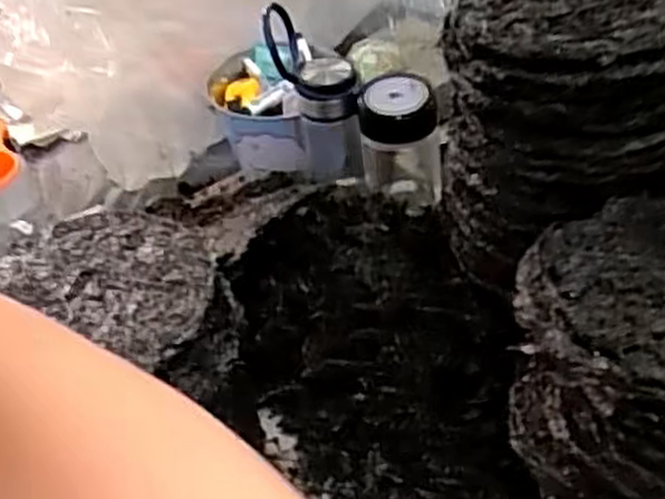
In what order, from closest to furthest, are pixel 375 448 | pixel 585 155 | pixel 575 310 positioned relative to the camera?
pixel 575 310
pixel 585 155
pixel 375 448

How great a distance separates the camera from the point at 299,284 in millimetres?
773

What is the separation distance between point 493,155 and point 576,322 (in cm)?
18.7

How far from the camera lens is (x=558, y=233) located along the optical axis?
1.820ft

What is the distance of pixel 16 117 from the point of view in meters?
1.16

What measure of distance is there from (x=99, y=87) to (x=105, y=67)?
0.87 inches

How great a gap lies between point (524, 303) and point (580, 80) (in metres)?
0.16

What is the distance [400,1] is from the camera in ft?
3.46

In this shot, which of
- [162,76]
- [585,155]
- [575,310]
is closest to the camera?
[575,310]

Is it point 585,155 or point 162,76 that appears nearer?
point 585,155

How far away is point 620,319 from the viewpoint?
474 millimetres

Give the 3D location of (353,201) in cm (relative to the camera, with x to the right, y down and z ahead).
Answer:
(2.2, -4.5, 80.7)

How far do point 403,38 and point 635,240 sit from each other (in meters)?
0.56

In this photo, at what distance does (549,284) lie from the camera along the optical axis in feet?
1.70

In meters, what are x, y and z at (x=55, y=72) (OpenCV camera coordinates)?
(-0.279, -0.176, 0.884)

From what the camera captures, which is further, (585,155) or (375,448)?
(375,448)

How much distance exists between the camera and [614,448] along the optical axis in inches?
19.01

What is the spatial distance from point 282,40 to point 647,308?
0.60 m

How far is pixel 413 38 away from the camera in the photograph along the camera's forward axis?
102.8 centimetres

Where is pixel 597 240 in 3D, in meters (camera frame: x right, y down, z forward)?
(0.184, -0.006, 0.550)

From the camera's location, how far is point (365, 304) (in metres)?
0.74

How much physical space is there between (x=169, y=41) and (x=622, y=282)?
64.5 centimetres
